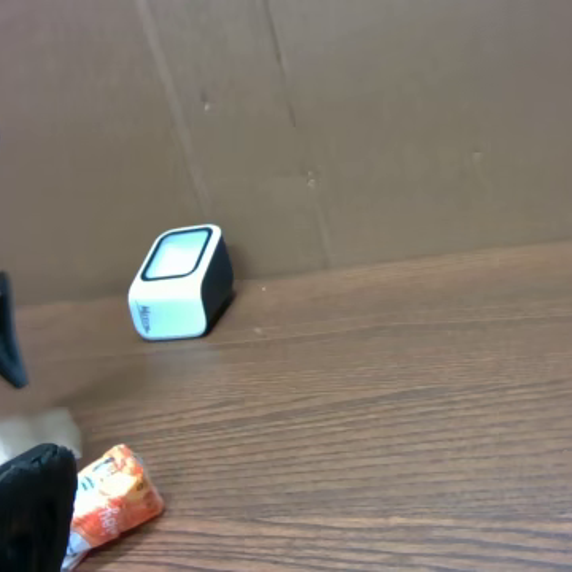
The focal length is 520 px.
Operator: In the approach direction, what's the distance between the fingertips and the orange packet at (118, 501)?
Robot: 15.7 cm
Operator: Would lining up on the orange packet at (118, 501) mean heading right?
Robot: no
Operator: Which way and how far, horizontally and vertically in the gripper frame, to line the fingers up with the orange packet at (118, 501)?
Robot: 13.8 cm to the left, then 18.0 cm down
